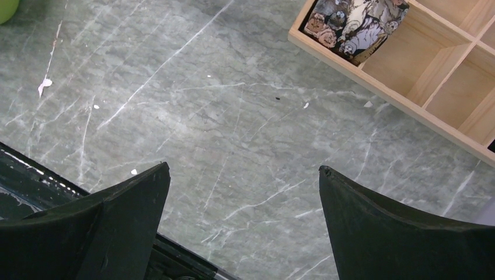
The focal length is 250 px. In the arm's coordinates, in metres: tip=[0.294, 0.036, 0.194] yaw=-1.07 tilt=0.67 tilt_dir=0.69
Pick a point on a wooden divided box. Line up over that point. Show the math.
Wooden divided box: pixel (428, 71)
Spot straight below the gripper: (268, 122)
Offset right in the image ≈ 0.179 m
Offset up in the image ≈ 0.065 m
Image right, in the arm's axes = (cos(yaw), sin(yaw)) = (cos(-1.07), sin(-1.07)) = (0.480, -0.877)
Image up, in the arm's axes = (-sin(yaw), cos(yaw)) = (0.877, 0.480)
Move = offset right × image right + offset up × image up = 0.179 × (0.480, -0.877) + 0.065 × (0.877, 0.480) = (0.143, -0.126) m
Target = tip + move = (0.294, 0.036) + (0.143, -0.126) = (0.437, -0.090) m
Length of the move = √(0.143² + (-0.126)²) = 0.191 m
Lined up already (within 0.02 m)? 0.191 ≥ 0.02, so no
